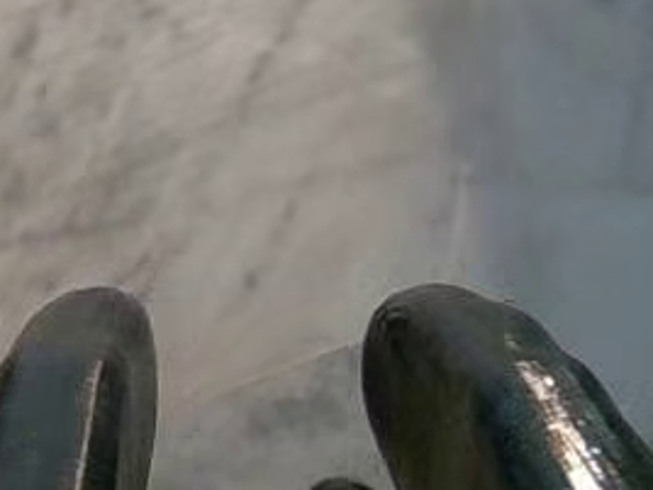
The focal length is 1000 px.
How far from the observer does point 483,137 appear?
28.02 inches

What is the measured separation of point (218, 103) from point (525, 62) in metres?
0.218

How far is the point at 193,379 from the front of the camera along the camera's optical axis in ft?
2.184

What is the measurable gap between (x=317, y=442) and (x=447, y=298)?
0.584m

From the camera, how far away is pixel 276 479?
0.658m

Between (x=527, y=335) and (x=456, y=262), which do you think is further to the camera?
(x=456, y=262)

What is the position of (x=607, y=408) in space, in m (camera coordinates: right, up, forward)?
(0.022, -0.013, 0.081)

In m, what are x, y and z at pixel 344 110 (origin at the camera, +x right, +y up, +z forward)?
(0.012, 0.094, 0.707)

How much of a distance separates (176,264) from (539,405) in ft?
2.022

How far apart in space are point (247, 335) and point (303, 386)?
0.051m

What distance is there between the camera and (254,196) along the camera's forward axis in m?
0.692

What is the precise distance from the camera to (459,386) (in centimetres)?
7.9

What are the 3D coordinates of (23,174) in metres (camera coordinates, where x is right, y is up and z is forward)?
(-0.214, 0.050, 0.682)

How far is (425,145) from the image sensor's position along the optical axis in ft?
2.321

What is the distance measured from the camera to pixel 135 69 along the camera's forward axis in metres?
0.700

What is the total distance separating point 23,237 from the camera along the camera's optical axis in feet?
2.214

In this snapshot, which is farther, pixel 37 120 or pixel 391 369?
pixel 37 120

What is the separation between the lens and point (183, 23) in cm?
70.9

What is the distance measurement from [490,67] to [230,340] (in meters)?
0.266

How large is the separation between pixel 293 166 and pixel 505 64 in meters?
0.167
